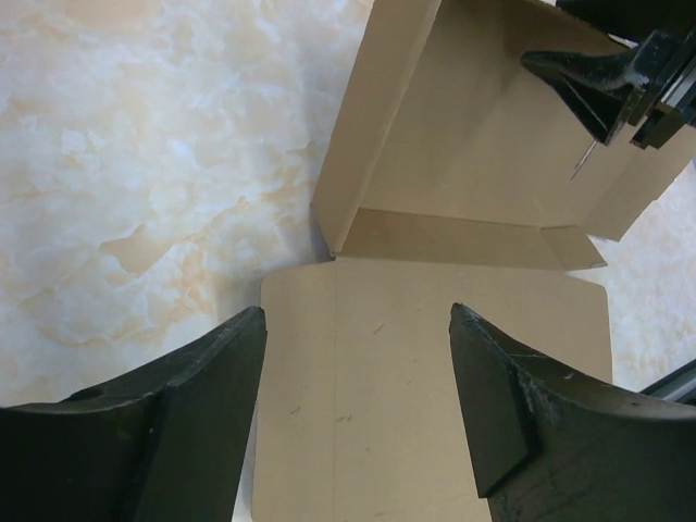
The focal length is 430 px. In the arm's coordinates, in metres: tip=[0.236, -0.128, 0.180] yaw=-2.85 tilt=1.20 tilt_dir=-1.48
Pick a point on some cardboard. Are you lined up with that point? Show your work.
Cardboard: pixel (448, 200)
Going straight down, the gripper lands at: (249, 349)
Error right in the picture ≈ 0.163 m
Error up in the picture ≈ 0.135 m
Picture right, in the arm's axes = (cos(yaw), sin(yaw)) = (cos(-2.85), sin(-2.85)) = (-0.958, -0.287)
Picture up, in the arm's axes = (-sin(yaw), cos(yaw)) = (0.287, -0.958)
Move = error right × picture right + error up × picture up = 0.163 × (-0.958, -0.287) + 0.135 × (0.287, -0.958) = (-0.117, -0.176) m
New position = tip + move = (0.236, -0.128) + (-0.117, -0.176) = (0.119, -0.304) m
Length of the move = √((-0.117)² + (-0.176)²) = 0.211 m
Lined up (within 0.02 m)? 0.211 ≥ 0.02, so no
